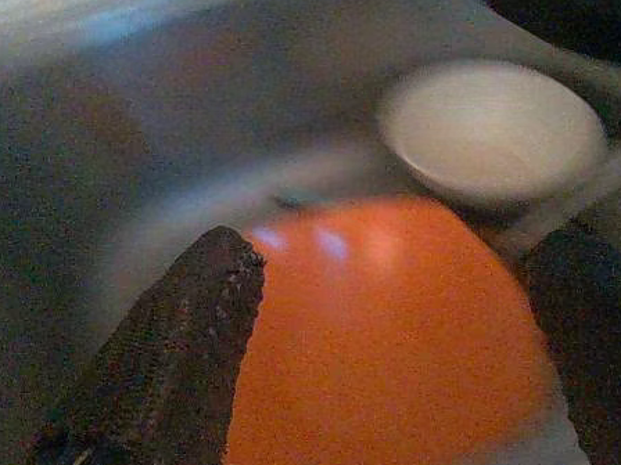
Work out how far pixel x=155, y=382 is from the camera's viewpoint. 0.066 meters.
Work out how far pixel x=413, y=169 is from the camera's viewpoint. 0.430 meters.
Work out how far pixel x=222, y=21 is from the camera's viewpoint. 0.398 meters.
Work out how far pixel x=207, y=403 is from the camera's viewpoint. 0.075 meters.
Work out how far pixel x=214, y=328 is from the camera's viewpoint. 0.079 meters.
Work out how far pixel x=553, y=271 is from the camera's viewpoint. 0.093 meters.
